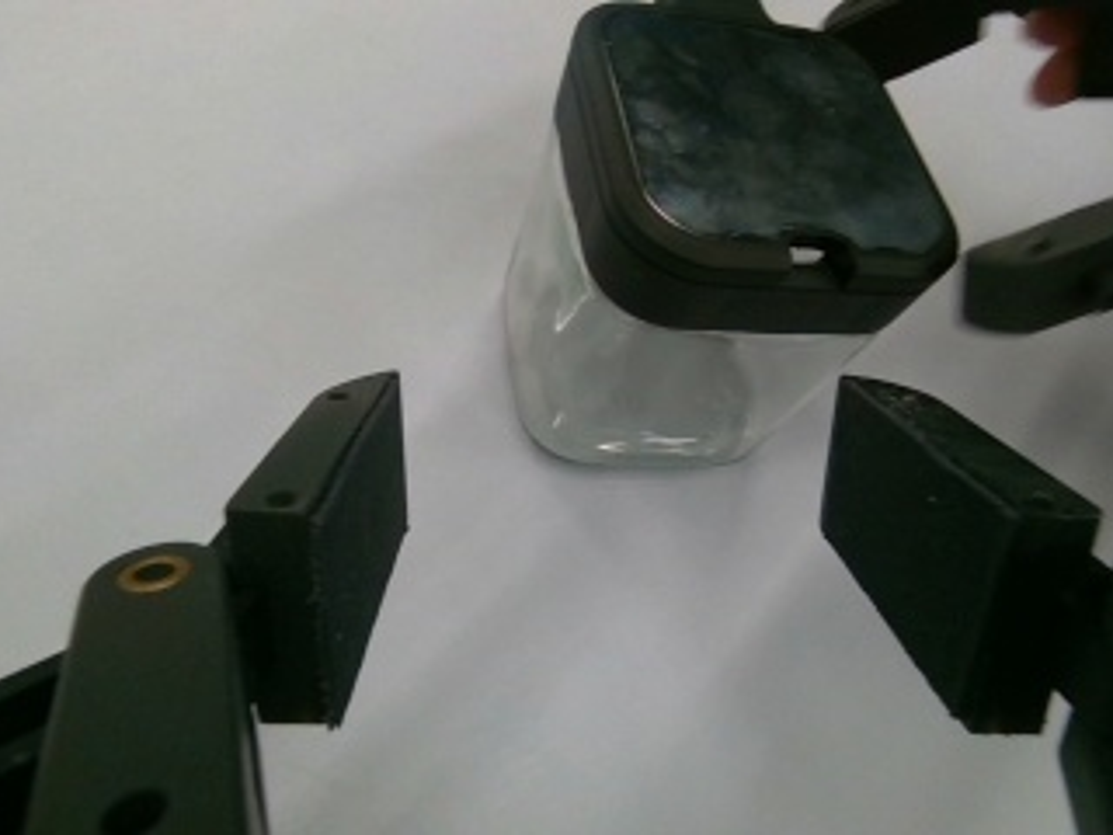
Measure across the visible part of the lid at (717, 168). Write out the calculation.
Real span ≈ 7.3 cm
Edge pixels: (566, 163), (931, 177)
Span in the image = √((931 − 566)² + (177 − 163)²) = 365 px
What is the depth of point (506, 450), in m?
0.20
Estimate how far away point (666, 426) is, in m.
0.19
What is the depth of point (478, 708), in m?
0.17
